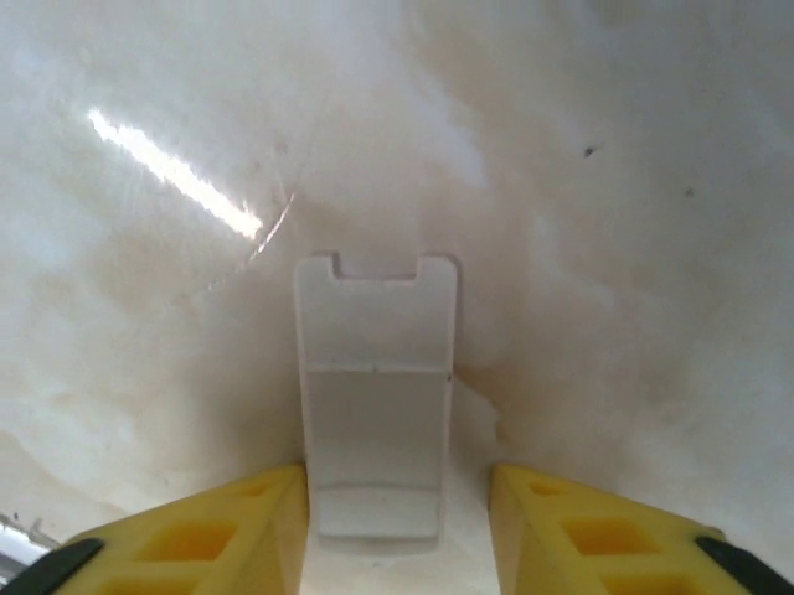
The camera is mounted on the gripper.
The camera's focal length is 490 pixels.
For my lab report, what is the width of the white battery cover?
~2.6 centimeters
